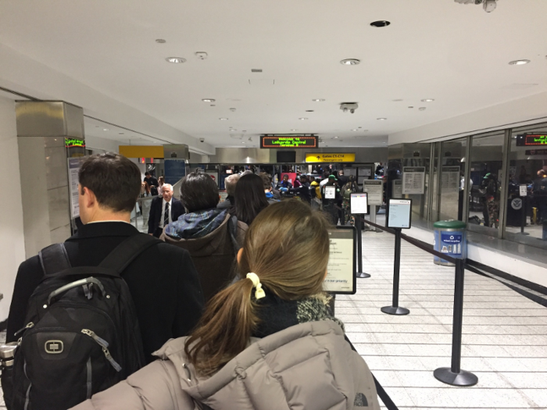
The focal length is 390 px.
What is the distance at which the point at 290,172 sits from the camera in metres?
23.6

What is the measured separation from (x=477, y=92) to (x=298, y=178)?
12.3 meters

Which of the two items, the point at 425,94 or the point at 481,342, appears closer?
the point at 481,342

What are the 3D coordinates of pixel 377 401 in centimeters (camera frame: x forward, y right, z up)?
(99, 26, -50)

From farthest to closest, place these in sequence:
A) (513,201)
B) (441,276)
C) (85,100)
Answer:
(513,201), (441,276), (85,100)

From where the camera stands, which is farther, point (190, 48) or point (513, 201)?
point (513, 201)

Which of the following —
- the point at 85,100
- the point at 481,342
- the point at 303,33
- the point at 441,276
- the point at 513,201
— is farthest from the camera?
the point at 513,201

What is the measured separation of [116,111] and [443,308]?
19.4 feet

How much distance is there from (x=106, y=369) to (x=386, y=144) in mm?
19425

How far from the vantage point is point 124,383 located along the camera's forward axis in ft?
3.01

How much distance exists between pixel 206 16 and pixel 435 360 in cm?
365

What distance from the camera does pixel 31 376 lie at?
104cm

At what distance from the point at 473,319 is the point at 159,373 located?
4776 mm

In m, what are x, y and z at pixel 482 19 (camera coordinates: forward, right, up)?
(3.10, 1.67, 1.48)

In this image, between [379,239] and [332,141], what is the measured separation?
780 centimetres

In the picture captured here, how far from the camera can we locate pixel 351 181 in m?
11.6

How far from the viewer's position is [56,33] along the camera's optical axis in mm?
3398

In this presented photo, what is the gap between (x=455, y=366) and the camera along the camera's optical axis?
3355 millimetres

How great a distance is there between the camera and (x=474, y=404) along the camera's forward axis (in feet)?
9.77

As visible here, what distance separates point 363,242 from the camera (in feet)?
32.9

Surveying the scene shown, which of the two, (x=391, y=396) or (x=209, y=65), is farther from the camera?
(x=209, y=65)

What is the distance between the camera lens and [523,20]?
10.3 ft

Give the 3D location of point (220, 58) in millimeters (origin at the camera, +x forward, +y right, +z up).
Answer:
(4164, -564, 1570)
